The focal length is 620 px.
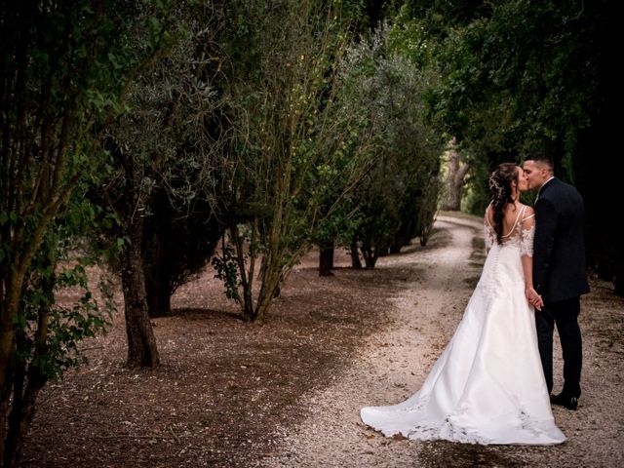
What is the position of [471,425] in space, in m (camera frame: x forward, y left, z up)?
(5.22, -1.35, -1.62)

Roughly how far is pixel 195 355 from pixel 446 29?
1158 centimetres

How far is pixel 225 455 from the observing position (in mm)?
4836

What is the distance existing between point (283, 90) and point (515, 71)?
5.59 meters

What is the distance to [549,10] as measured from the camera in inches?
458

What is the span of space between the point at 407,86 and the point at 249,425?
1369 cm

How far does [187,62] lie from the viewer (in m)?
6.47

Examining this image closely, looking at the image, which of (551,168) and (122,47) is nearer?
(122,47)

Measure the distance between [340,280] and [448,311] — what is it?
4.46 m

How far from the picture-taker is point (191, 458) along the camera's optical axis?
475cm

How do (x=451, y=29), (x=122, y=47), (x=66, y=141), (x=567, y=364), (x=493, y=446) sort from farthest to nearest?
(x=451, y=29)
(x=567, y=364)
(x=493, y=446)
(x=122, y=47)
(x=66, y=141)

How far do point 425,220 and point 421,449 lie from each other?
21.8 meters

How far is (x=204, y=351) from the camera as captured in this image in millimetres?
7961

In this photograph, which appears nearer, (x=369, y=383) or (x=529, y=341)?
(x=529, y=341)

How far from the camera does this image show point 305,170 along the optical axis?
9.78 meters

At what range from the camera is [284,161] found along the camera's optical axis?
9633 millimetres

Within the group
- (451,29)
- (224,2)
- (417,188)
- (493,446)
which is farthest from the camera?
(417,188)

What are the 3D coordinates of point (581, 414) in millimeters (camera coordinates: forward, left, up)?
(5910, -2577, -1729)

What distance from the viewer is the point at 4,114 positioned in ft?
11.7

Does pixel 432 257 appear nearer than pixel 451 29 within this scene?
No

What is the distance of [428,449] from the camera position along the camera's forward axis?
498 centimetres

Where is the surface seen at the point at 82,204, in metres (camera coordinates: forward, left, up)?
(3.91, 1.45, 0.19)

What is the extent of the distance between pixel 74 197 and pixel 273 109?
18.4ft
